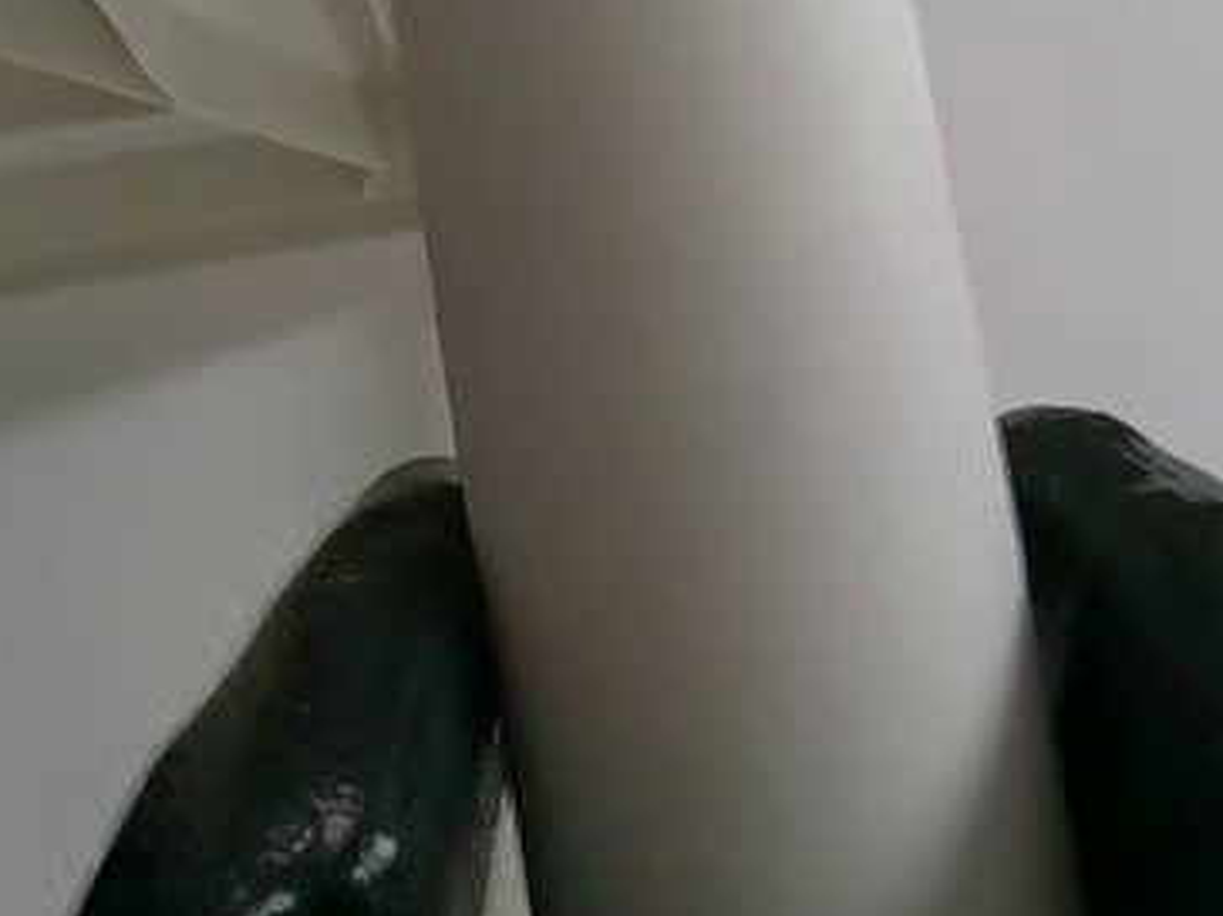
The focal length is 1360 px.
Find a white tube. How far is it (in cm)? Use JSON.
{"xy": [719, 382], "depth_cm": 7.1}
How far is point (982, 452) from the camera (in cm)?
7.6
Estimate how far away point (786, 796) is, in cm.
6.8
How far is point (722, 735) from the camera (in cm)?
6.9
